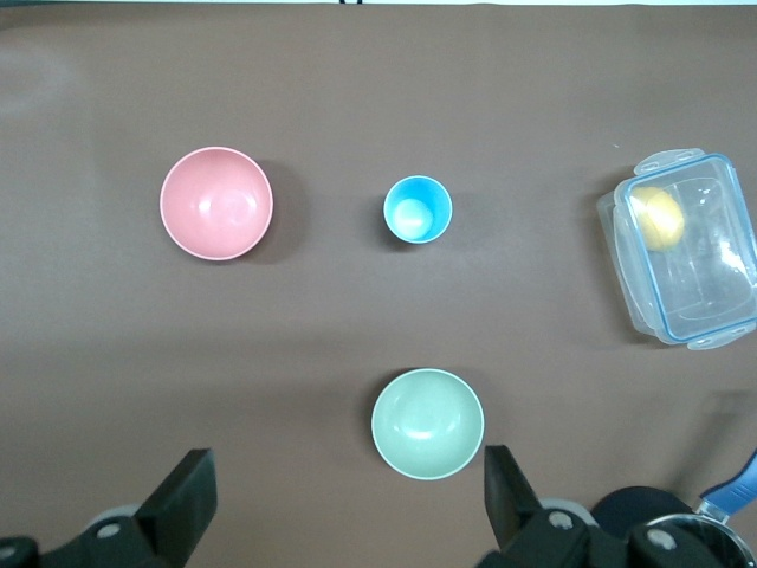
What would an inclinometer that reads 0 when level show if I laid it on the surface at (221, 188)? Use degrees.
21°.
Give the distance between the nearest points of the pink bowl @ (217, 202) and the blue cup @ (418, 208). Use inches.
5.4 in.
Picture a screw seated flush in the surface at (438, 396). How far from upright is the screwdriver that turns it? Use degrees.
14°.
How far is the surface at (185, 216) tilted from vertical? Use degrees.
50°.
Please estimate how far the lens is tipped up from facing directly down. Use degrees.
1°.
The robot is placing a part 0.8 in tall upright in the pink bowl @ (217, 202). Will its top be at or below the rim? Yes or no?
Yes.
